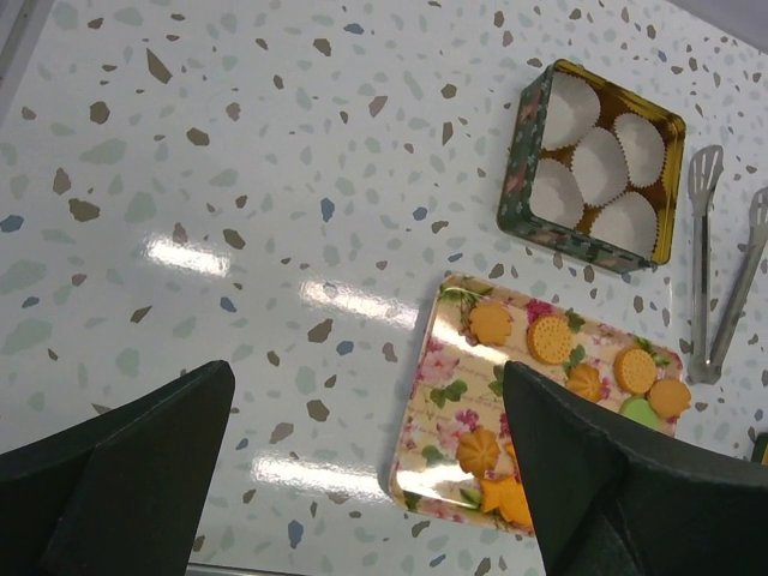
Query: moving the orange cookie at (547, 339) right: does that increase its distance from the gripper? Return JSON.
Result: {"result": true}
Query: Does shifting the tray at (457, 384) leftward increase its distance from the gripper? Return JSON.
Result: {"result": false}
